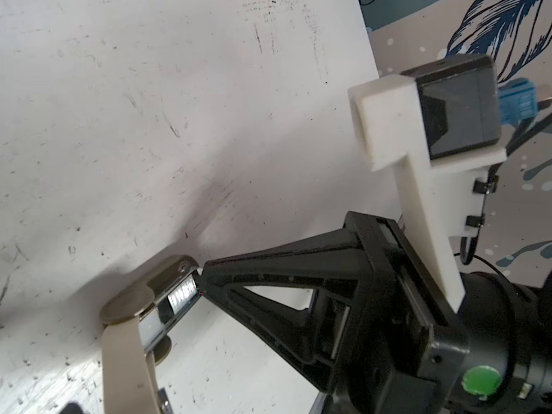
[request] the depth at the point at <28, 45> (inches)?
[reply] Looks like 5.8 in.
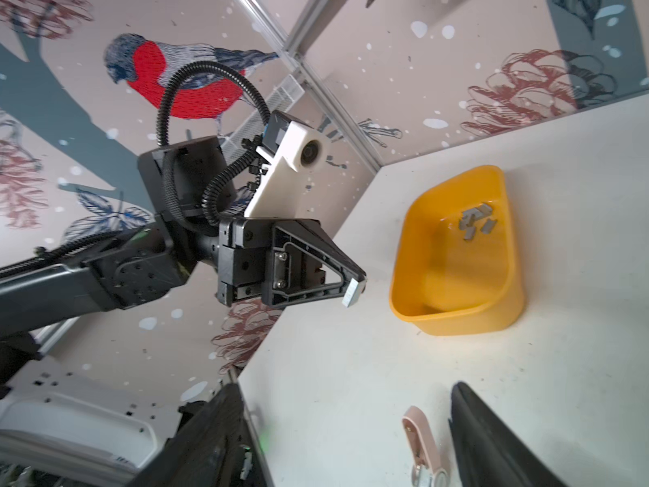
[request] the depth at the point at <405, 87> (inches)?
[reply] Looks like 25.4 in.
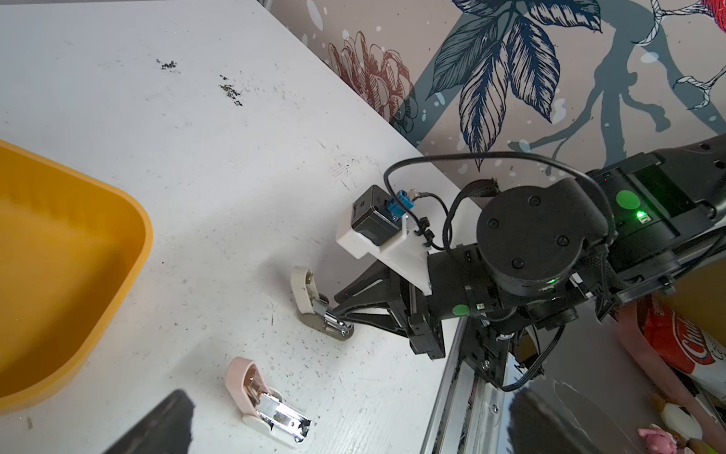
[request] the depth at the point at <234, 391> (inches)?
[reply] Looks like 9.7 in.
